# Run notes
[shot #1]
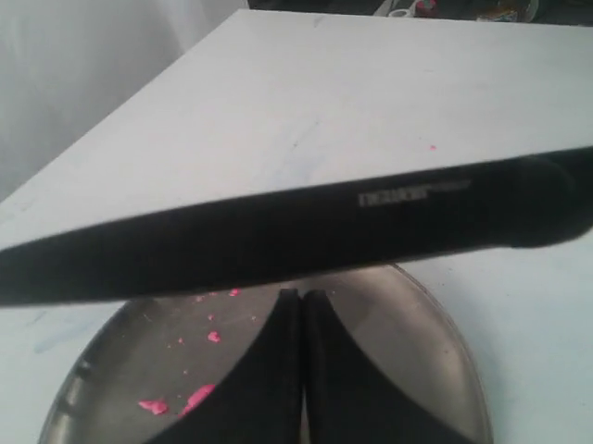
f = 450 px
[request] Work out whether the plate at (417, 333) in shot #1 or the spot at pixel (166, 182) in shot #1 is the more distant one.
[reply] spot at pixel (166, 182) in shot #1
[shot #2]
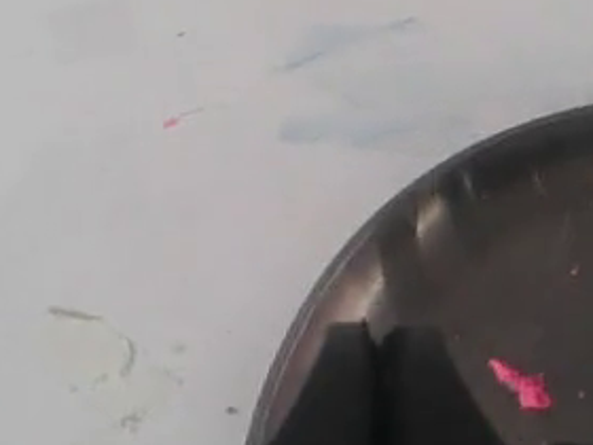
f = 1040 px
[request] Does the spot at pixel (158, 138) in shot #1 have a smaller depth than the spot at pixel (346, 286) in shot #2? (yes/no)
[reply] no
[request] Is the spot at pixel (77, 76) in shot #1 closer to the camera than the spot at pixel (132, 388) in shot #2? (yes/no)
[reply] no
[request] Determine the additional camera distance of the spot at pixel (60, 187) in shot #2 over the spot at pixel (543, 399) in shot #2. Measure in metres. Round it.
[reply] 0.06
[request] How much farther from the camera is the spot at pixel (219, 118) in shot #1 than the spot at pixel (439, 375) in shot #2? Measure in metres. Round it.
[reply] 0.42
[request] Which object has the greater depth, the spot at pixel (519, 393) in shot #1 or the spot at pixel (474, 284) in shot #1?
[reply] spot at pixel (474, 284) in shot #1
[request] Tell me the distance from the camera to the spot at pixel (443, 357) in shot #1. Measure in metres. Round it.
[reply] 0.27
